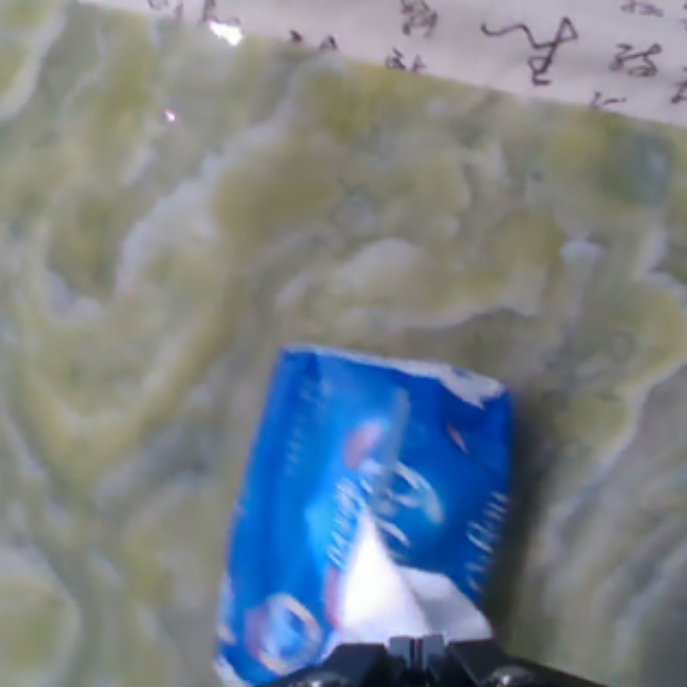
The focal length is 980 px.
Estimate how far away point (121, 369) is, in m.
0.422
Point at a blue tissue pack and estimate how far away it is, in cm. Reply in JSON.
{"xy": [380, 439], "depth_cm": 38.4}
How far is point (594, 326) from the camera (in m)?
0.436
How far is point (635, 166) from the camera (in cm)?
43.5
